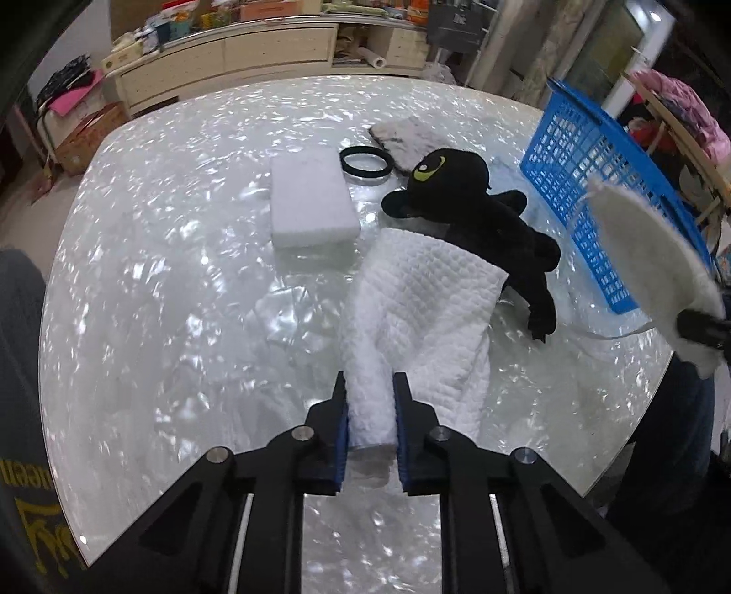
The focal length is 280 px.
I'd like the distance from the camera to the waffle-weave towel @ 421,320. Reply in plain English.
12.9 cm from the camera.
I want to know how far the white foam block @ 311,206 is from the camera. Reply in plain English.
17.3 cm, roughly.
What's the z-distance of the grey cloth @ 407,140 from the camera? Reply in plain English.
24.3 cm, roughly.
